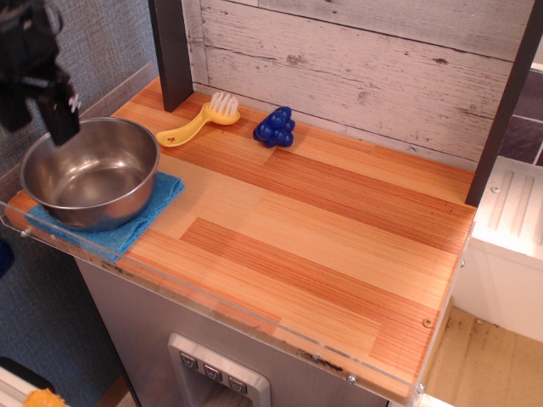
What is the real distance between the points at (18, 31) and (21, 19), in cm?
1.0
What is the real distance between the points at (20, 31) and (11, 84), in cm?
5.2
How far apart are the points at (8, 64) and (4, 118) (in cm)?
6.6
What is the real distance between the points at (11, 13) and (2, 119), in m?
0.106
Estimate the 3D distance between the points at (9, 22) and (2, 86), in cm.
6.7
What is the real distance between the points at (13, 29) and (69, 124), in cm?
8.5
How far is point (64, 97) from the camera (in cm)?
40.2
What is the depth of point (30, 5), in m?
0.387
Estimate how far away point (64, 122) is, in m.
0.429
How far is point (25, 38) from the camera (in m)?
0.391
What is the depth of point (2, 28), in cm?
37.1
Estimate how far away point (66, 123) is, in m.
0.431
